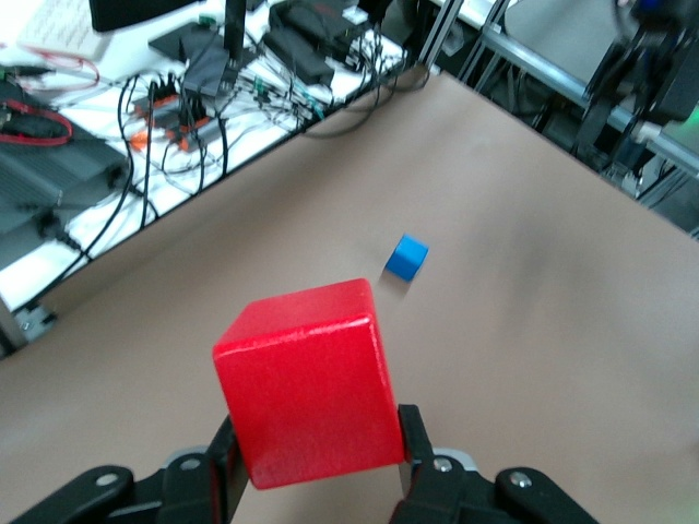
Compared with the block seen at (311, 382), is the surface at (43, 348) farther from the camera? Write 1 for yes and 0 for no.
1
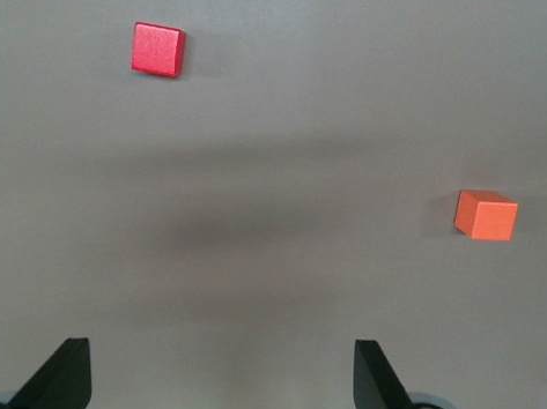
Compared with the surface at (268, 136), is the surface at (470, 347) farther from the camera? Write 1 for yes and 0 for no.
1
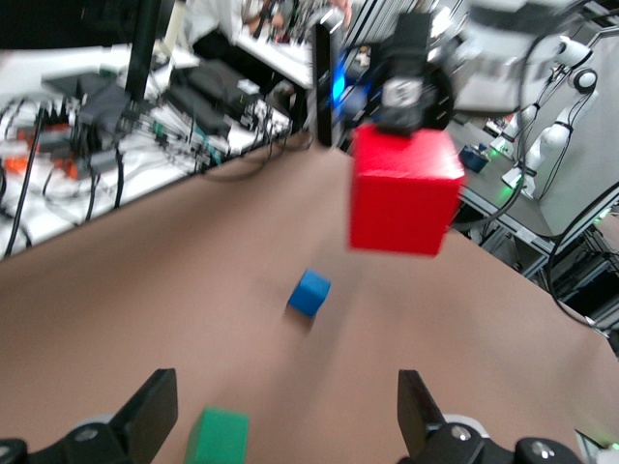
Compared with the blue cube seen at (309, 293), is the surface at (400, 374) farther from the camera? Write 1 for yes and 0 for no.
0
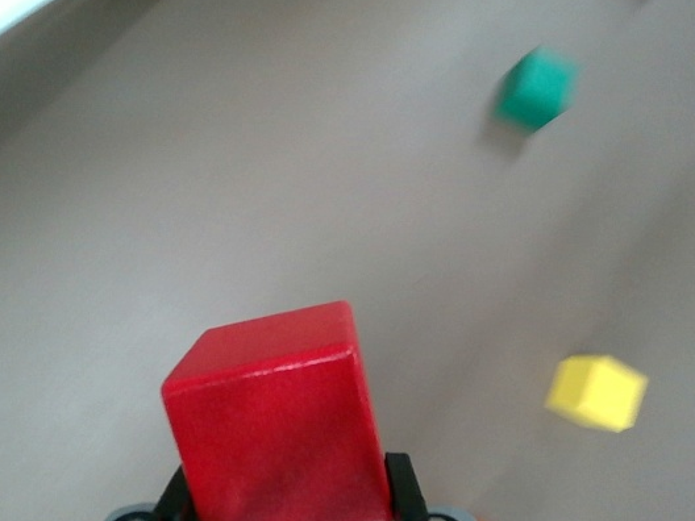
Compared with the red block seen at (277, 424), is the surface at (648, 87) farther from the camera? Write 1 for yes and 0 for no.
1
